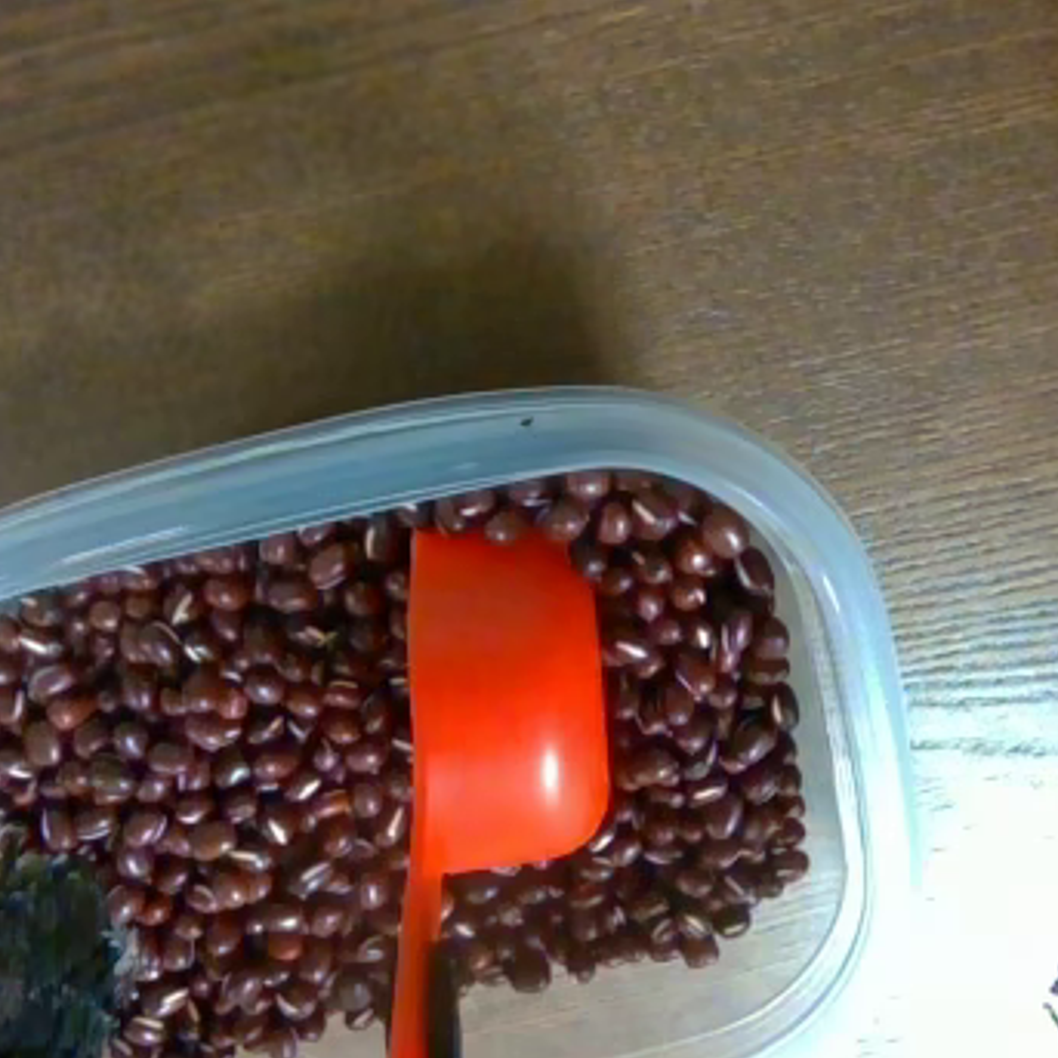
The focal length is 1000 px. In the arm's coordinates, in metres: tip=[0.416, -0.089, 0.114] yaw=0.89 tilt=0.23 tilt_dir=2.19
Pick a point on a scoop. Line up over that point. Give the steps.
Scoop: at (507, 707)
Where the gripper would land: (582, 702)
Error right in the picture ≈ -0.011 m
Error up in the picture ≈ 0.000 m
Picture right, in the arm's axes = (cos(yaw), sin(yaw)) = (cos(0.89), sin(0.89)) = (0.629, 0.777)
Picture up, in the arm's axes = (-sin(yaw), cos(yaw)) = (-0.777, 0.629)
Move = error right · picture right + error up · picture up = -0.011 · (0.629, 0.777) + 0.000 · (-0.777, 0.629) = (-0.007, -0.009) m
Goal = tip + move = (0.416, -0.089) + (-0.007, -0.009) = (0.409, -0.098) m
Distance to move = √((-0.007)² + (-0.009)²) = 0.011 m
Lined up before the move (within 0.02 m)? 0.011 < 0.02, so yes
